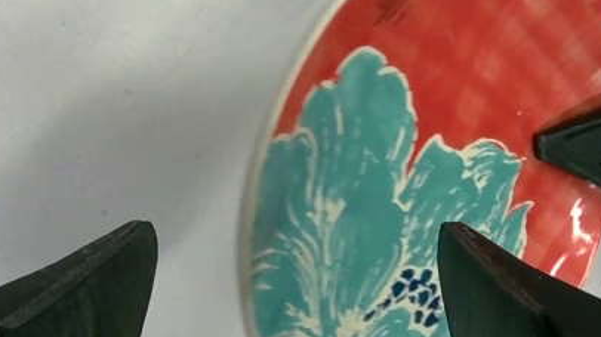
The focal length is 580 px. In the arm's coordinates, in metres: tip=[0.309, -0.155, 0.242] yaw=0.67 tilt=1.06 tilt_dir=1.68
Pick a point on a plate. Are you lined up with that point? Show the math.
Plate: pixel (432, 178)
Spot straight below the gripper: (265, 228)
Offset right in the picture ≈ 0.085 m
Offset up in the picture ≈ 0.009 m
Picture right, in the arm's axes = (cos(yaw), sin(yaw)) = (cos(0.67), sin(0.67)) = (0.784, 0.621)
Picture up, in the arm's axes = (-sin(yaw), cos(yaw)) = (-0.621, 0.784)
Move = offset right × picture right + offset up × picture up = 0.085 × (0.784, 0.621) + 0.009 × (-0.621, 0.784) = (0.061, 0.060) m
New position = tip + move = (0.309, -0.155) + (0.061, 0.060) = (0.370, -0.095) m
Length of the move = √(0.061² + 0.060²) = 0.086 m
Lined up (within 0.02 m)? 0.086 ≥ 0.02, so no
